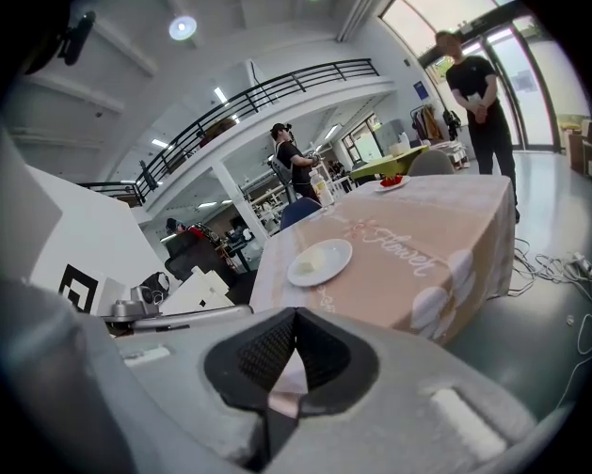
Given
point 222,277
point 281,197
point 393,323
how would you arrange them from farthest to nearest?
point 281,197, point 222,277, point 393,323

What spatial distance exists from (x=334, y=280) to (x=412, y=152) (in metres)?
1.844

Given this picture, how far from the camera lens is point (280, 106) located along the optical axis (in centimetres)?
238.0

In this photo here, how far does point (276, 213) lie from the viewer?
11.131ft

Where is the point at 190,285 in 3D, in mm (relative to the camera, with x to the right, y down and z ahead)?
(-414, 192, 472)

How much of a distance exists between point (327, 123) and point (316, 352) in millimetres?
4963

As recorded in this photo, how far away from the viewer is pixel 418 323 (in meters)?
0.123

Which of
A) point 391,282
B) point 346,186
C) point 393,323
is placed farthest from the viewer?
point 346,186

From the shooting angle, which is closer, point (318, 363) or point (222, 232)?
point (318, 363)

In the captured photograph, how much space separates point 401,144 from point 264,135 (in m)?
2.649

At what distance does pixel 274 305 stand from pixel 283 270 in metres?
0.115

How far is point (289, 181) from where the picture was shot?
1758 millimetres

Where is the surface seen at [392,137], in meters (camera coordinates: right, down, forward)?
(3.000, -3.069, 3.353)

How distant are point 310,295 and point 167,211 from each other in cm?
468.6

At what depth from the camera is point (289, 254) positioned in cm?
43.4

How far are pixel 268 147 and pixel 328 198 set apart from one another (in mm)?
3805

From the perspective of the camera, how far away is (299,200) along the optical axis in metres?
1.246

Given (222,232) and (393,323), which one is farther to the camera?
(222,232)

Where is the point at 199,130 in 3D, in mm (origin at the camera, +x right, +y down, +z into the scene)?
(-2305, -2526, 2509)

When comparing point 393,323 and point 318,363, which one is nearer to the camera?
point 318,363

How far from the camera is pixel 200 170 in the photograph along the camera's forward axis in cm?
259.6

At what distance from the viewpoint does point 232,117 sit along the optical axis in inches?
101.32

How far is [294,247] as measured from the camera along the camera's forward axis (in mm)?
461
